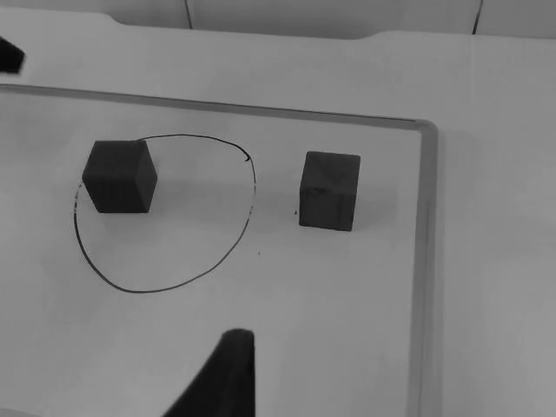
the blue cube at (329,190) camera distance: 17.3 inches
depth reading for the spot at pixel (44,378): 15.8 inches
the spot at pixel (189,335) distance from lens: 16.4 inches
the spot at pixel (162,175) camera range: 21.2 inches
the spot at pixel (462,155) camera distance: 21.3 inches
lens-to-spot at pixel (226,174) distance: 21.1 inches
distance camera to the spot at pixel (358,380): 15.2 inches
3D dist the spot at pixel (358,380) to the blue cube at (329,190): 6.0 inches
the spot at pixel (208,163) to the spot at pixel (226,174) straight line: 1.0 inches
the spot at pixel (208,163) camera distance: 21.6 inches
